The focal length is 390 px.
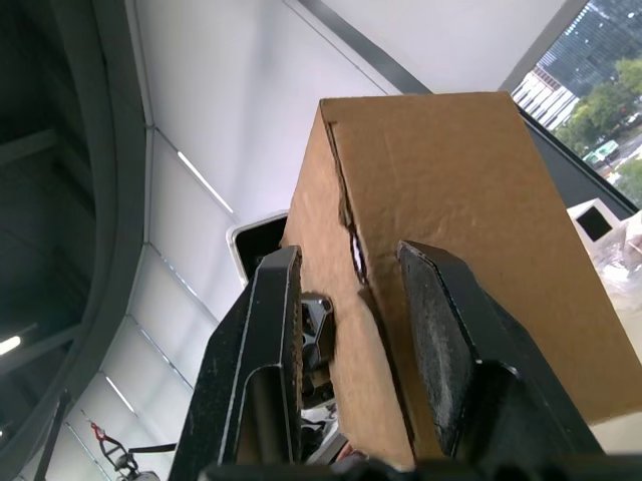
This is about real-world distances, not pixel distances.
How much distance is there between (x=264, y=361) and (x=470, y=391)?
3.3 centimetres

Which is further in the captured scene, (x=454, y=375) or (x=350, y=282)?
(x=350, y=282)

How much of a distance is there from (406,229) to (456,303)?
38mm

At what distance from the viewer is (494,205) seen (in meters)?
0.112

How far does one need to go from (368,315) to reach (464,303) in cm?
3.3

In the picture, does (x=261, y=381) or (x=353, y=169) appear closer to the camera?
(x=261, y=381)

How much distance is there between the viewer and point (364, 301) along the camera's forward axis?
100 millimetres

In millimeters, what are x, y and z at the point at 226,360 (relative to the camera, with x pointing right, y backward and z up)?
(-16, -63, -20)

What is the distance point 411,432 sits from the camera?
8.6cm

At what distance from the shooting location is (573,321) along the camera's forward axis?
103 millimetres

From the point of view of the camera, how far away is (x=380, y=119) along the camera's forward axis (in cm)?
11.4

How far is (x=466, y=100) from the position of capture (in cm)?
12.3

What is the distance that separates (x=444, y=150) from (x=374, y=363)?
63 mm

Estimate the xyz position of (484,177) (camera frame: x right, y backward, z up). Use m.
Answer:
(0.047, -0.114, 0.018)

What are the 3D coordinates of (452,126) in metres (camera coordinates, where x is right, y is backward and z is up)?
(0.039, -0.118, 0.034)

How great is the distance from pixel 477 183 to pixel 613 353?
0.184 ft

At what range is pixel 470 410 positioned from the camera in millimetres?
64

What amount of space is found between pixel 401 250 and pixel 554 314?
0.046 m

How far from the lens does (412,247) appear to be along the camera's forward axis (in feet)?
0.286

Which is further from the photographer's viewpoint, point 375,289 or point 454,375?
point 375,289

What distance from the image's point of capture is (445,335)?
0.231 feet
